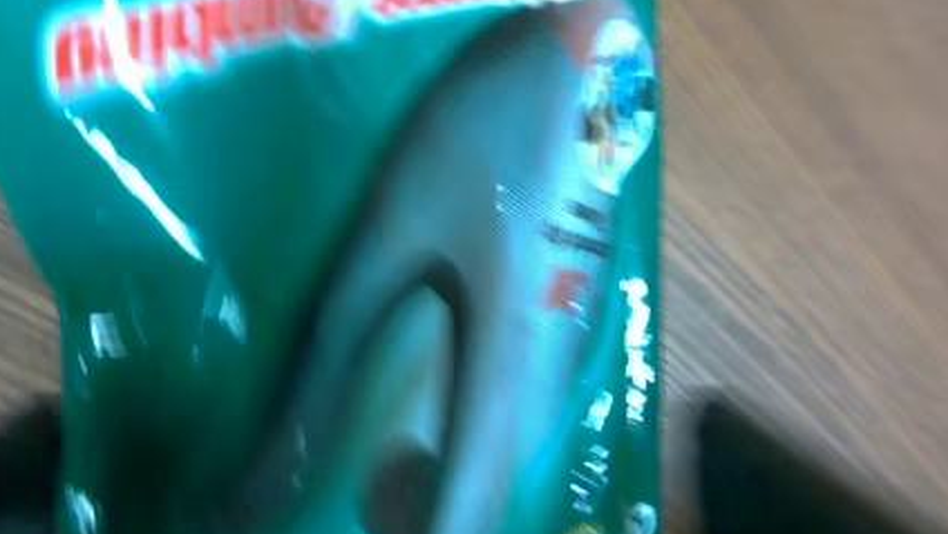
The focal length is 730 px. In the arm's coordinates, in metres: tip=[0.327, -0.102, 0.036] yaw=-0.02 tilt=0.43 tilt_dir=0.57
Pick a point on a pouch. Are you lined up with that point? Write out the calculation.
Pouch: at (336, 108)
Where the gripper would land: (350, 388)
Gap right in the picture ≈ -0.001 m
Gap up in the picture ≈ 0.040 m
Picture right, in the arm's axes = (cos(yaw), sin(yaw)) = (cos(-0.02), sin(-0.02)) = (1.000, -0.020)
Picture up, in the arm's axes = (-sin(yaw), cos(yaw)) = (0.020, 1.000)
Move = gap right * picture right + gap up * picture up = -0.001 * (1.000, -0.020) + 0.040 * (0.020, 1.000) = (0.000, 0.040) m
Goal = tip + move = (0.327, -0.102) + (0.000, 0.040) = (0.327, -0.062) m
Distance to move = sqrt(0.000^2 + 0.040^2) = 0.040 m
Lined up (within 0.02 m)? 0.040 >= 0.02, so no
